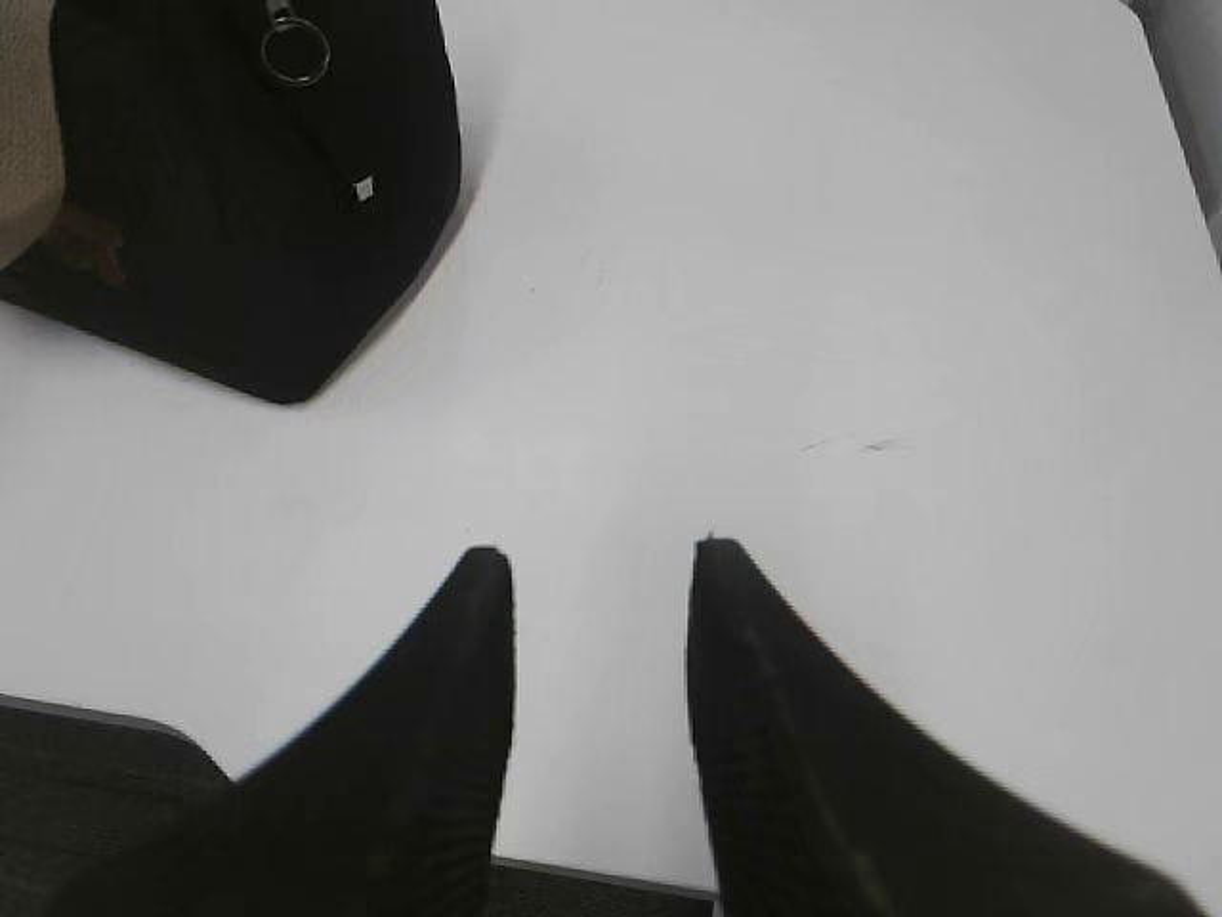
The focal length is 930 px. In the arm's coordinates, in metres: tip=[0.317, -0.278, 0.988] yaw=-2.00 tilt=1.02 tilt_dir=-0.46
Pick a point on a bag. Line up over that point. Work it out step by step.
Bag: pixel (247, 193)
Going straight down, the gripper lands at: (569, 889)
Offset right in the image ≈ -0.117 m
Offset up in the image ≈ 0.213 m
Image right, in the arm's axes = (cos(yaw), sin(yaw)) = (cos(-2.00), sin(-2.00)) = (-0.416, -0.909)
Image up, in the arm's axes = (-sin(yaw), cos(yaw)) = (0.909, -0.416)
Move = offset right × image right + offset up × image up = -0.117 × (-0.416, -0.909) + 0.213 × (0.909, -0.416) = (0.242, 0.018) m
Goal = tip + move = (0.317, -0.278) + (0.242, 0.018) = (0.559, -0.260) m
Distance to move = √(0.242² + 0.018²) = 0.243 m
Already lined up (within 0.02 m)? 0.243 ≥ 0.02, so no
